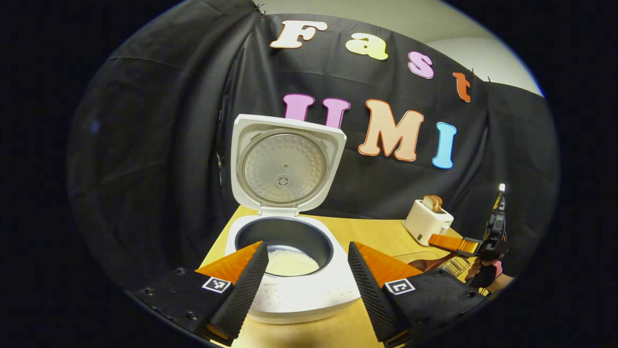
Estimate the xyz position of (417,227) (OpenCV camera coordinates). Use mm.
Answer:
(439, 247, 544)

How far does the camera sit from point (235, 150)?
292 mm

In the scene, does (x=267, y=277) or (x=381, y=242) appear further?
(x=381, y=242)

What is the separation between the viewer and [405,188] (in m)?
0.759

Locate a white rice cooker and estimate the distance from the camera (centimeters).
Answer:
(290, 289), 16.7 centimeters

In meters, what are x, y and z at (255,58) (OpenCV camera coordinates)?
(-0.263, -0.633, 0.595)

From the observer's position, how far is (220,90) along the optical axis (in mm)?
574

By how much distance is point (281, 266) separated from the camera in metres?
0.324

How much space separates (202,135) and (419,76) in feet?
3.553

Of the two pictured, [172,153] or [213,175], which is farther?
[213,175]

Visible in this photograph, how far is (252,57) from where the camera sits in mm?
589

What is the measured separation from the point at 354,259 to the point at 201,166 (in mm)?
696

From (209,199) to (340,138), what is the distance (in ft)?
2.212

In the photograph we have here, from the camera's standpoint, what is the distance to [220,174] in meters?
0.709

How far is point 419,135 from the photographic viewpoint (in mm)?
673

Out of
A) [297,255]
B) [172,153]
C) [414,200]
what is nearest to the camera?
[297,255]

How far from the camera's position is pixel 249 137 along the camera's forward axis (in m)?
0.289

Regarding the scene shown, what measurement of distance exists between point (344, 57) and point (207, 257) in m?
1.008
